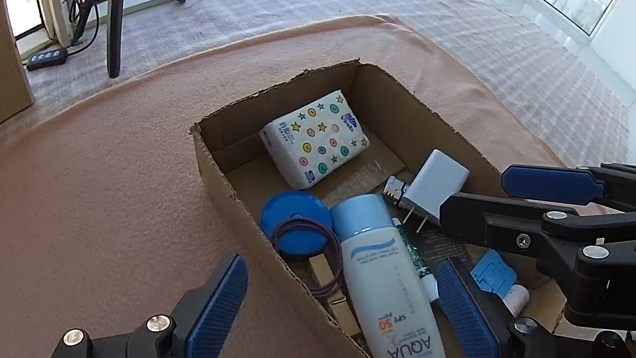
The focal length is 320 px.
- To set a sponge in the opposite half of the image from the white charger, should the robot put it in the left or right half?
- Left.
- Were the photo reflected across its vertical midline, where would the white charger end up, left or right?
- Left.
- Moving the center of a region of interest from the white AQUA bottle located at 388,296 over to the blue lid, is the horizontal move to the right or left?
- Left.
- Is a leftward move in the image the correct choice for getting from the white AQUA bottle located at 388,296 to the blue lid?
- Yes.
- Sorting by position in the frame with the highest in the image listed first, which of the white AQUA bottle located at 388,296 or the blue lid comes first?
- The blue lid.
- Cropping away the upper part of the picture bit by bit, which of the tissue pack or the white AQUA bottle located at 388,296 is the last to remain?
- The white AQUA bottle.
